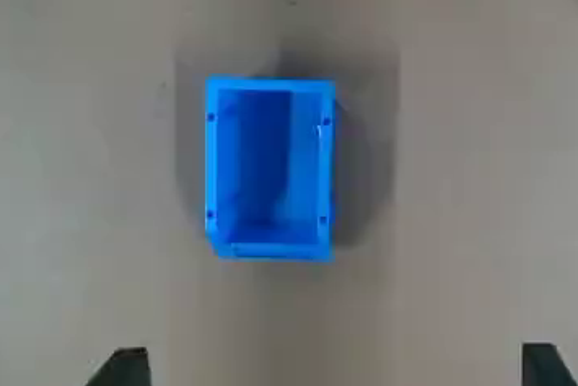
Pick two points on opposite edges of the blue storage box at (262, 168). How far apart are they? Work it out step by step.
Real size ≈ 11.1 cm
Opposite edges: (205, 167), (331, 170)
Apparent size = √((331 - 205)² + (170 - 167)²) = 126 px
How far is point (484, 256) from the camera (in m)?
0.65
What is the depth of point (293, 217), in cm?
64.4
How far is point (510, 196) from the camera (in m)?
0.64
